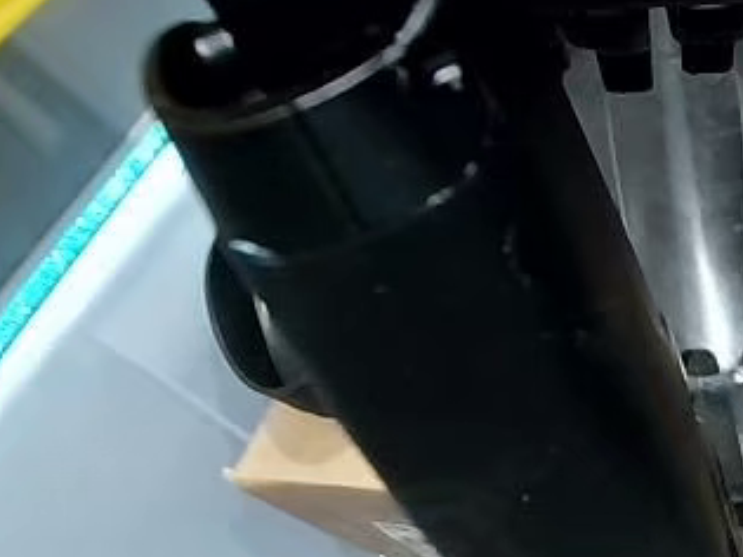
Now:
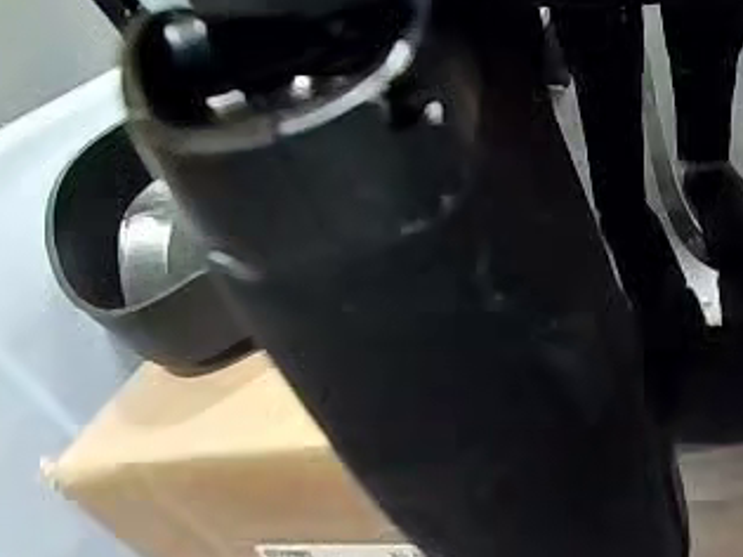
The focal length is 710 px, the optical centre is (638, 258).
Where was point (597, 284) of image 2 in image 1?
on the gripper
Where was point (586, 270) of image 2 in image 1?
on the gripper
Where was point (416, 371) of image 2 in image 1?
on the gripper
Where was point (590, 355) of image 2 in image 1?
on the gripper
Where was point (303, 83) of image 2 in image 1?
moved
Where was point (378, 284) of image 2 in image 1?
on the gripper
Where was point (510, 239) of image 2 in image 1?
on the gripper
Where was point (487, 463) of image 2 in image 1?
on the gripper
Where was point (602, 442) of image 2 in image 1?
on the gripper
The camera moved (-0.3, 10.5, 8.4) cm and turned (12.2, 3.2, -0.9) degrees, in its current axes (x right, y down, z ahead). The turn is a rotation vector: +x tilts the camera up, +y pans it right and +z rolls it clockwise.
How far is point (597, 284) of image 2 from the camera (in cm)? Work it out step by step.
Match in image 1: it moves with the camera, so can't triangulate
Estimated depth ≈ 7.1 cm
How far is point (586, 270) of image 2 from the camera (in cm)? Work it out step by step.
Match in image 1: it moves with the camera, so can't triangulate
Estimated depth ≈ 6.9 cm
